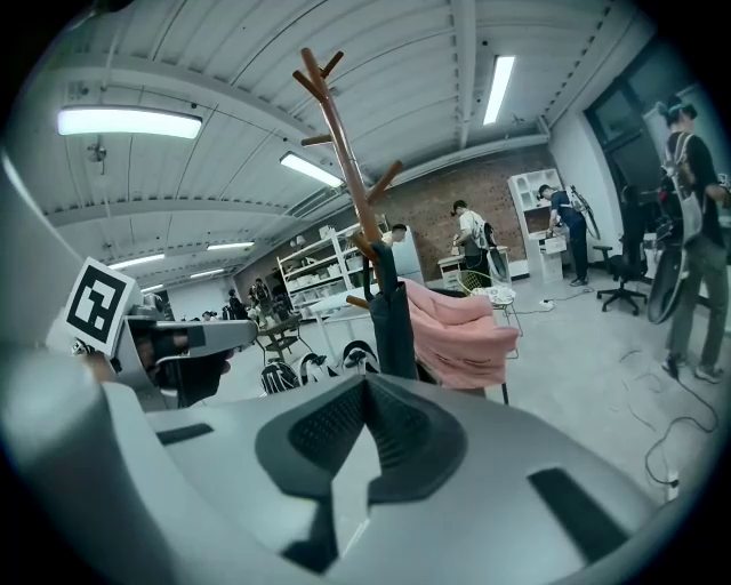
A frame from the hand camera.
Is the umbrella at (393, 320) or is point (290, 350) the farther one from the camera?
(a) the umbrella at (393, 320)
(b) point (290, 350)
b
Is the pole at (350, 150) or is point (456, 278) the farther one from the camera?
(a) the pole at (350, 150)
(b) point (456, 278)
b
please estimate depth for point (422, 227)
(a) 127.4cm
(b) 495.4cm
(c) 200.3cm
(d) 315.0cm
d
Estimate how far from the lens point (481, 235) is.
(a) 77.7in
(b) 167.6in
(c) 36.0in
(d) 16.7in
a
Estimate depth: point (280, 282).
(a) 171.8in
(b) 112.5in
a
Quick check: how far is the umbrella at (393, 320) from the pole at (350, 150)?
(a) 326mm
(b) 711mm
a
